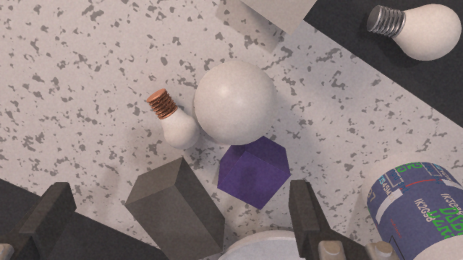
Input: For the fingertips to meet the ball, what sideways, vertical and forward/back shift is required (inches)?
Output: right: 0.9, up: 0.1, forward: 3.1
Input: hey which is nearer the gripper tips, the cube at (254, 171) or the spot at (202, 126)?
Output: spot at (202, 126)
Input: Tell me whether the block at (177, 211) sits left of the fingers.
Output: Yes
